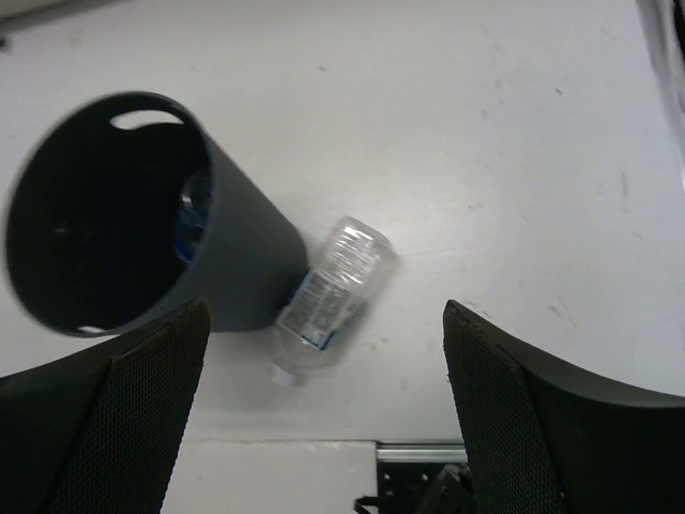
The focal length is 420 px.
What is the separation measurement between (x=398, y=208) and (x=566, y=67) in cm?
25.6

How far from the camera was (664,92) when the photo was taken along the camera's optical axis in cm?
46.2

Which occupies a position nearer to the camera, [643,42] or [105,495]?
[105,495]

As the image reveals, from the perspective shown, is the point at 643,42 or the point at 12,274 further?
the point at 643,42

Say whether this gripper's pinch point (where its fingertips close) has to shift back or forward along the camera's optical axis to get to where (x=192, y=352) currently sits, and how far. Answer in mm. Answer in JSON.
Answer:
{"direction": "back", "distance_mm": 18}

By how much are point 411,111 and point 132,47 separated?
47.5 centimetres

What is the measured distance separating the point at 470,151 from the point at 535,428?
0.465 meters

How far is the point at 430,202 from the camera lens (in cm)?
49.6

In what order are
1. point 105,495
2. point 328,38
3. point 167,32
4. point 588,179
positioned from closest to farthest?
point 105,495
point 588,179
point 328,38
point 167,32

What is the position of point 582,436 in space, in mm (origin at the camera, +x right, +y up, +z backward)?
(35, -25, -61)

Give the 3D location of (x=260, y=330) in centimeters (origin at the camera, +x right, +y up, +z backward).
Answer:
(-10.0, -8.1, -50.9)

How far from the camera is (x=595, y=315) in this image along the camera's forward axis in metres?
0.429

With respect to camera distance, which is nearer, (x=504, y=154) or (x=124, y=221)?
(x=124, y=221)

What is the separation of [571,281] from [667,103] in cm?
22.9

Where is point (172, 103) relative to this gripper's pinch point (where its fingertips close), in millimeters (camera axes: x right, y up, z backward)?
(-119, 135, -158)

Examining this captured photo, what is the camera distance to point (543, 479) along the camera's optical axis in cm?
7.4

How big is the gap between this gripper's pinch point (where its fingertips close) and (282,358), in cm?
32.5

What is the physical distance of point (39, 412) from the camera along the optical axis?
67 mm

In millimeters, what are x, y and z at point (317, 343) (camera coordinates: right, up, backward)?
(-26, -83, -436)

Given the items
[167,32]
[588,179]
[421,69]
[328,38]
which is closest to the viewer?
[588,179]

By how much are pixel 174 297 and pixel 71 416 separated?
8.47 inches

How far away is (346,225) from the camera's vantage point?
1.491 ft

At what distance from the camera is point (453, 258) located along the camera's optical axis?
0.476 metres

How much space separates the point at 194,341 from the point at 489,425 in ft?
0.297

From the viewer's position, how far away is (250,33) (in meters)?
0.613

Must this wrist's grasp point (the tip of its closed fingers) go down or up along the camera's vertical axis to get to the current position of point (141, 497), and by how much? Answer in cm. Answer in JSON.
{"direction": "down", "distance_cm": 4.0}

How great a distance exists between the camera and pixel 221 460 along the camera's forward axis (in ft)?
1.621
